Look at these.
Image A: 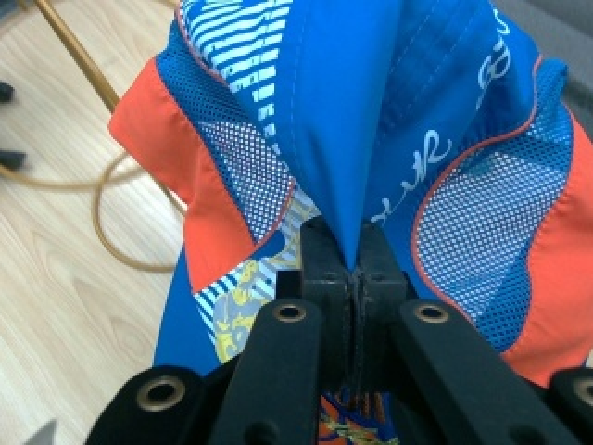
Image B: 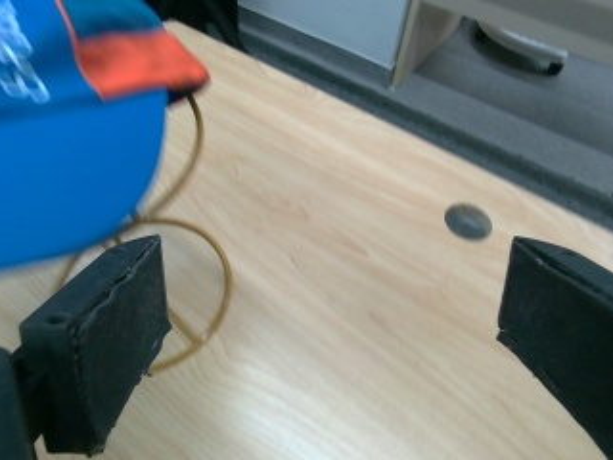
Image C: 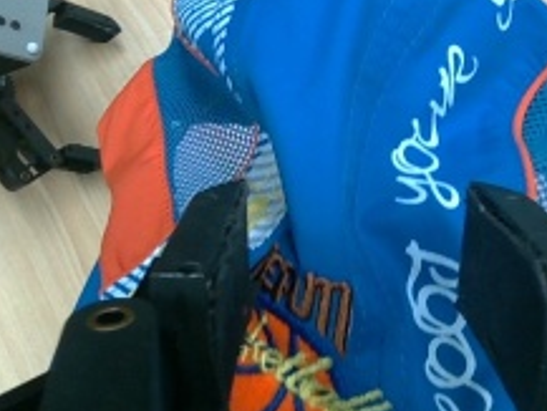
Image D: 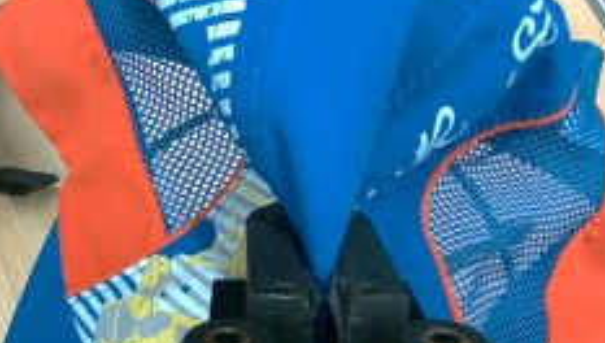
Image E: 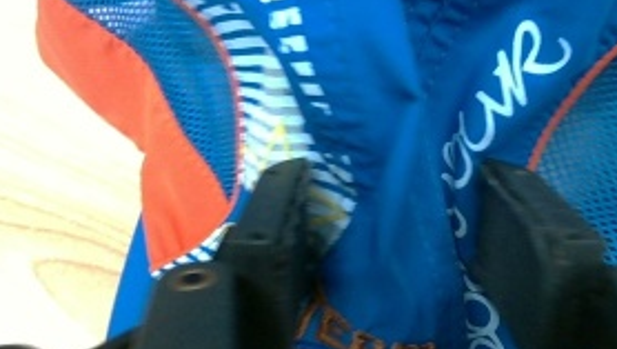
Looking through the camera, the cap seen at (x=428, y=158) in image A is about eleven centimetres away.
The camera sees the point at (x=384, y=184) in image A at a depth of eleven centimetres.
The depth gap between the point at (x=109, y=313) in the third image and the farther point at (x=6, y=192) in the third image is thirty-one centimetres.
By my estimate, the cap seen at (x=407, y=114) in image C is twelve centimetres from the camera.
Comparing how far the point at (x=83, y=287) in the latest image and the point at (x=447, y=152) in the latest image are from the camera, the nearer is the point at (x=447, y=152) in the latest image.
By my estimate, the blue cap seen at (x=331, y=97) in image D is ten centimetres from the camera.
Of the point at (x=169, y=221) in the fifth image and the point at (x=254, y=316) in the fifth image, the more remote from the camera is the point at (x=169, y=221) in the fifth image.
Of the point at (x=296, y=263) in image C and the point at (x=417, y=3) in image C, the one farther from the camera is the point at (x=417, y=3) in image C.
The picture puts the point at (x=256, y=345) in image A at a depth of six centimetres.
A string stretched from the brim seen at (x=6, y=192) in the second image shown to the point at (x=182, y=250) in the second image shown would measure twenty-six centimetres.
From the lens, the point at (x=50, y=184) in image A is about forty-three centimetres away.
